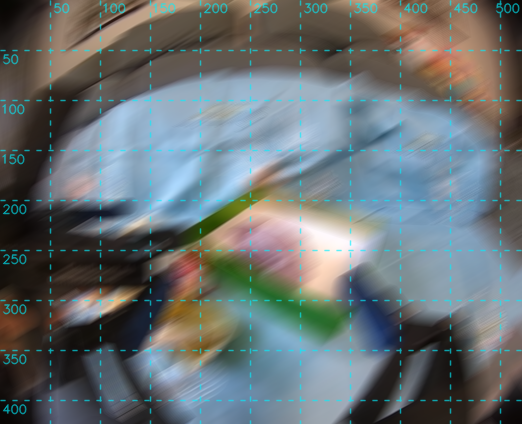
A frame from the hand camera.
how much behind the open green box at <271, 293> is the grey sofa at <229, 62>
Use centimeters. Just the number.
23.8
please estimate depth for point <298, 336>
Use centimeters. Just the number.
21.8
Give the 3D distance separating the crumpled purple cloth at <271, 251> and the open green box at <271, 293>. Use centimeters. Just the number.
5.4
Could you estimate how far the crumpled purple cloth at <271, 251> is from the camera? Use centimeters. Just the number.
25.2
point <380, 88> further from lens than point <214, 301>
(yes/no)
yes
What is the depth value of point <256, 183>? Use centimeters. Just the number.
42.3
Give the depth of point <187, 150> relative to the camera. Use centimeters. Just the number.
41.1
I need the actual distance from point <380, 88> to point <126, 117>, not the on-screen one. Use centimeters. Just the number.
76.1
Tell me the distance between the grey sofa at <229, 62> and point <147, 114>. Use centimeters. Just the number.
28.5
